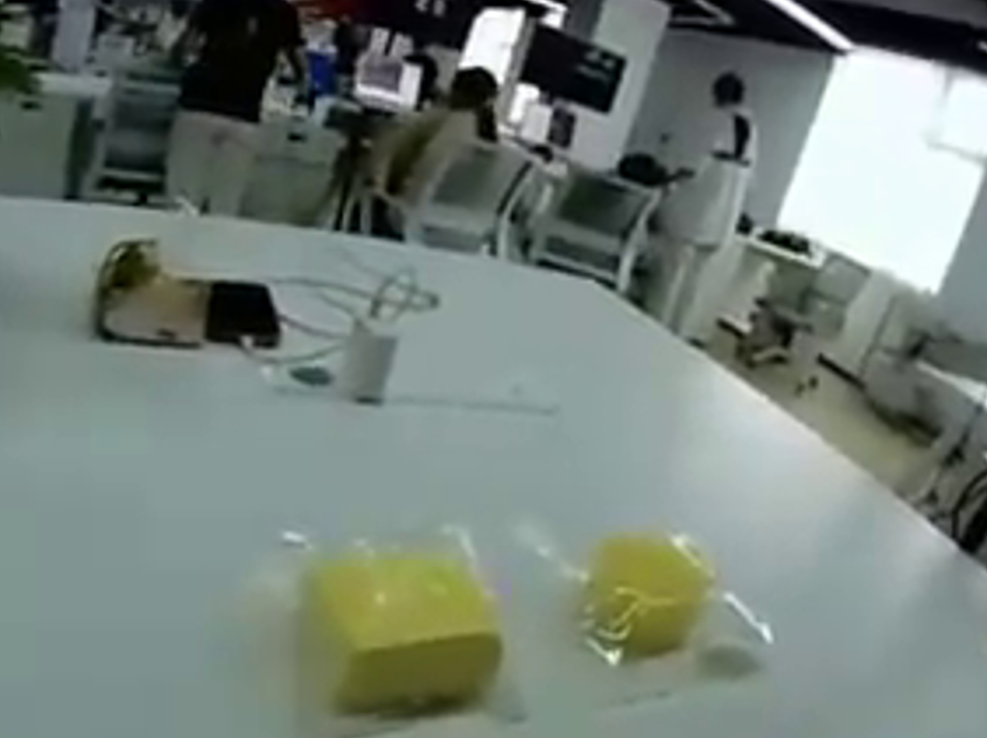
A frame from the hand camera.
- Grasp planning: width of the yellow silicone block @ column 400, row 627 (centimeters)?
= 9.5
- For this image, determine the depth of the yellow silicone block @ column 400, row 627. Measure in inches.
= 13.5
